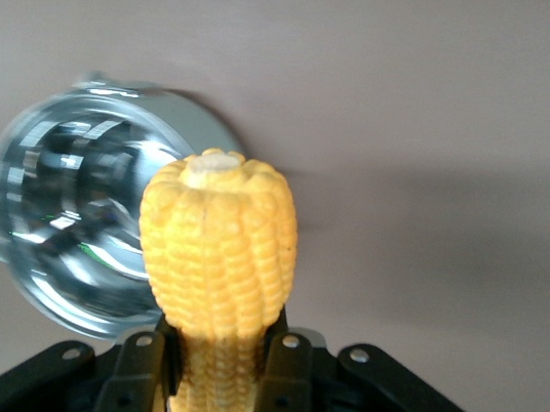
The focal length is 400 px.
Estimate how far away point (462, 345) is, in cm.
43.8
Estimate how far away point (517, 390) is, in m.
0.431
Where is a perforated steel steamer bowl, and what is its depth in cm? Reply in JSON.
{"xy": [74, 163], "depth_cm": 40.6}
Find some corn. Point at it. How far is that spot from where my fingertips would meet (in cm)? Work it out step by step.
Where the fingertips would meet: at (230, 312), depth ~ 16.4 cm
Corn: at (218, 219), depth ~ 10.4 cm
Forward = object depth - fingertip depth = 10.4 - 16.4 = -6.0 cm
Right of the fingertips ~ 0.1 cm
Down from the fingertips ~ -4.6 cm
Total distance = sqrt(forward**2 + right**2 + down**2) = sqrt((-6.0)**2 + 0.1**2 + (-4.6)**2) = 7.6 cm
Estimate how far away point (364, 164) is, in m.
0.431
